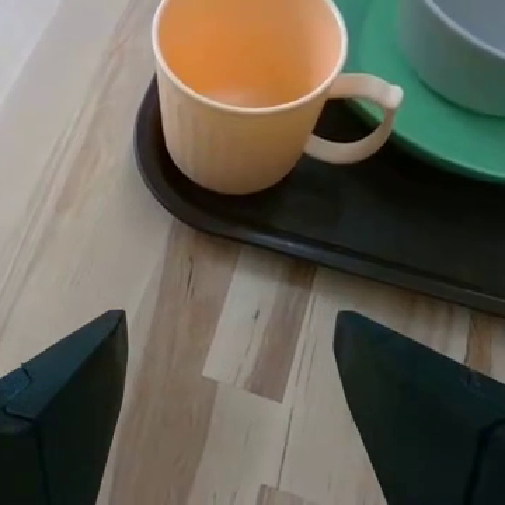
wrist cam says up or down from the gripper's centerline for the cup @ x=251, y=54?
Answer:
up
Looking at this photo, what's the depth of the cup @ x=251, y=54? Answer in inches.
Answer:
9.9
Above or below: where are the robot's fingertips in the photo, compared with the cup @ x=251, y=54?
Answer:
below
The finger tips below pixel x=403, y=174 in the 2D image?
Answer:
yes
